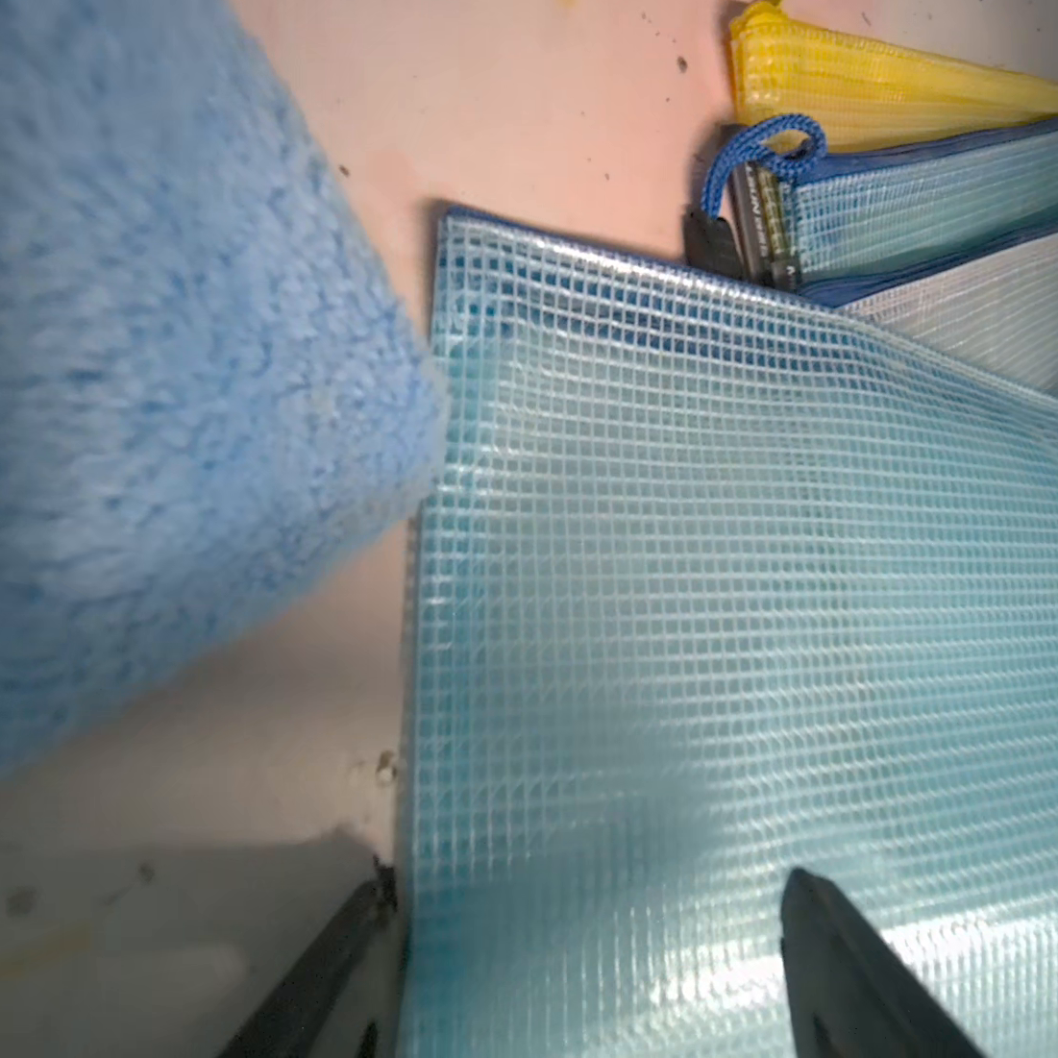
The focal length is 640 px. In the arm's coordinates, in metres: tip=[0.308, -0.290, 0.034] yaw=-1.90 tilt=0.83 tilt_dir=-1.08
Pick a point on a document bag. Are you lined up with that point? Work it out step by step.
Document bag: pixel (841, 603)
Where the gripper would land if lowered vertically: (554, 862)
Error right in the picture ≈ 0.064 m
Error up in the picture ≈ 0.038 m
Picture right, in the arm's axes = (cos(yaw), sin(yaw)) = (cos(-1.90), sin(-1.90)) = (-0.323, -0.946)
Picture up, in the arm's axes = (-sin(yaw), cos(yaw)) = (0.946, -0.323)
Move = error right * picture right + error up * picture up = 0.064 * (-0.323, -0.946) + 0.038 * (0.946, -0.323) = (0.015, -0.073) m
Goal = tip + move = (0.308, -0.290) + (0.015, -0.073) = (0.323, -0.363) m
Distance to move = sqrt(0.015^2 + (-0.073)^2) = 0.075 m
Lined up (within 0.02 m)? 0.075 >= 0.02, so no
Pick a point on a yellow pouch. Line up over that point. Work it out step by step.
Yellow pouch: pixel (889, 94)
Where the gripper would land if lowered vertically: (554, 862)
Error right in the picture ≈ 0.115 m
Error up in the picture ≈ 0.176 m
Picture right, in the arm's axes = (cos(yaw), sin(yaw)) = (cos(-1.90), sin(-1.90)) = (-0.323, -0.946)
Picture up, in the arm's axes = (-sin(yaw), cos(yaw)) = (0.946, -0.323)
Move = error right * picture right + error up * picture up = 0.115 * (-0.323, -0.946) + 0.176 * (0.946, -0.323) = (0.129, -0.166) m
Goal = tip + move = (0.308, -0.290) + (0.129, -0.166) = (0.437, -0.456) m
Distance to move = sqrt(0.129^2 + (-0.166)^2) = 0.210 m
Lined up already (within 0.02 m)? 0.210 >= 0.02, so no
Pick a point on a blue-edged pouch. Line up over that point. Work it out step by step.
Blue-edged pouch: pixel (980, 195)
Where the gripper would land if lowered vertically: (554, 862)
Error right in the picture ≈ 0.168 m
Error up in the picture ≈ 0.163 m
Picture right, in the arm's axes = (cos(yaw), sin(yaw)) = (cos(-1.90), sin(-1.90)) = (-0.323, -0.946)
Picture up, in the arm's axes = (-sin(yaw), cos(yaw)) = (0.946, -0.323)
Move = error right * picture right + error up * picture up = 0.168 * (-0.323, -0.946) + 0.163 * (0.946, -0.323) = (0.100, -0.212) m
Goal = tip + move = (0.308, -0.290) + (0.100, -0.212) = (0.408, -0.502) m
Distance to move = sqrt(0.100^2 + (-0.212)^2) = 0.234 m
Lined up already (within 0.02 m)? 0.234 >= 0.02, so no
